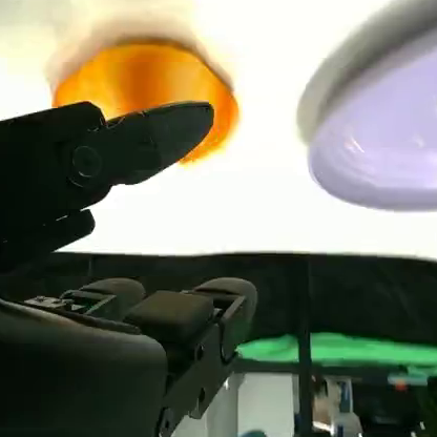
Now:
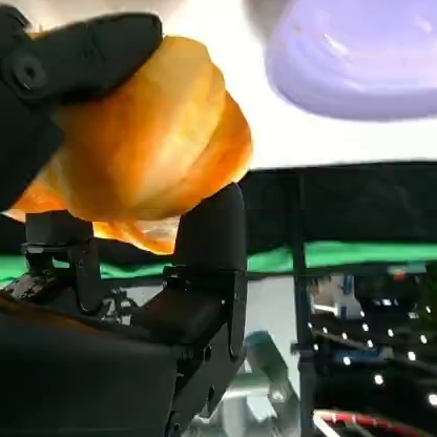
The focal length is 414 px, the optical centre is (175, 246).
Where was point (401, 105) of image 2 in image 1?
[404, 200]
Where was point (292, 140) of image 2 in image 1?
[312, 226]
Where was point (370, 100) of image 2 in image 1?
[380, 194]
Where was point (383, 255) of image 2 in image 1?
[386, 356]
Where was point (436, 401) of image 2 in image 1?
out of view
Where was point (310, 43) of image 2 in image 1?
[340, 146]
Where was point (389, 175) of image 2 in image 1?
[391, 279]
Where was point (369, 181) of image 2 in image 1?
[372, 282]
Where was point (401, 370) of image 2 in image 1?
out of view
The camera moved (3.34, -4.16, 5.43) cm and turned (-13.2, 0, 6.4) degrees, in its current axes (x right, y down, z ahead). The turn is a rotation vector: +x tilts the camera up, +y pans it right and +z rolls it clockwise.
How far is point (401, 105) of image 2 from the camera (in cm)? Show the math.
Match in image 1: (404, 200)
Lens distortion: small
Without the rotation = (404, 200) rotated by (13.2, 0, -6.4) degrees = (406, 72)
Shift in y = 72 − 105 = -33 px
Pixels from centre = 72 − 246 = -174 px
Depth = (focal length × move down − pixels from centre × move ahead) / shift = (414 × (-4.16) − (-174) × 5.43) / (-33) = (-1722.24 − (-944.82)) / (-33) = -777.42 / (-33) = 23.6 cm
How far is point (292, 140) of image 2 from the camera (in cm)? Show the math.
Match in image 1: (312, 226)
Lens distortion: small
Without the rotation = (312, 226) rotated by (13.2, 0, -6.4) degrees = (309, 112)
Shift in y = 112 − 140 = -28 px
Pixels from centre = 112 − 246 = -134 px
Depth = (focal length × move down − pixels from centre × move ahead) / shift = (414 × (-4.16) − (-134) × 5.43) / (-28) = (-1722.24 − (-727.62)) / (-28) = -994.62 / (-28) = 35.5 cm
